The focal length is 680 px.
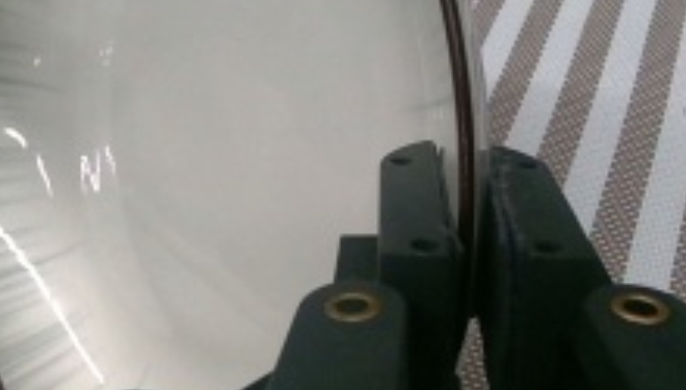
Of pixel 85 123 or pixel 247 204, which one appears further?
pixel 85 123

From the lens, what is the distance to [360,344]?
0.065 meters

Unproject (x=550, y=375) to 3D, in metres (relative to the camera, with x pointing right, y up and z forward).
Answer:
(0.024, -0.021, 0.076)

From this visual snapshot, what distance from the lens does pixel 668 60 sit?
8.49 inches

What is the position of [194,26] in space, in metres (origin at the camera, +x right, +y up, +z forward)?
(-0.036, 0.041, 0.169)

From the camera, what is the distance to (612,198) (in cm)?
18.6

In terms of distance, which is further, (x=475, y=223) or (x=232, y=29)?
(x=232, y=29)

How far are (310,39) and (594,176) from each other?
3.97 inches

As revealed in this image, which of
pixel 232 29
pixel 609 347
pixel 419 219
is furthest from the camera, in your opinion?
pixel 232 29

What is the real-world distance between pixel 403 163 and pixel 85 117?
126mm

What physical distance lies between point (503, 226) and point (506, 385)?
0.019m

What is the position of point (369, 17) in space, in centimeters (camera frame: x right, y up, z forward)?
(0.5, 3.1, 12.0)

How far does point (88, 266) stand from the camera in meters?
0.197

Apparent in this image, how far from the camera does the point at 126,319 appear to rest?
0.191m

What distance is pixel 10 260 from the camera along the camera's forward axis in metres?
0.200

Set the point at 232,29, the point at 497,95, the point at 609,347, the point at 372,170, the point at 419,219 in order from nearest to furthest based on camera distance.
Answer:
the point at 609,347
the point at 419,219
the point at 372,170
the point at 232,29
the point at 497,95

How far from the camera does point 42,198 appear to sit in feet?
0.664

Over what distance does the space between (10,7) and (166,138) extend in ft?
0.189

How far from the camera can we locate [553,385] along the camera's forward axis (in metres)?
0.076

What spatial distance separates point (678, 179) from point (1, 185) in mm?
192

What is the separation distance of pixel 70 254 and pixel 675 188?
0.563 feet

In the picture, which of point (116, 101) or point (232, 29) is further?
point (116, 101)

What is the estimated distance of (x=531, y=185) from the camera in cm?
9.1
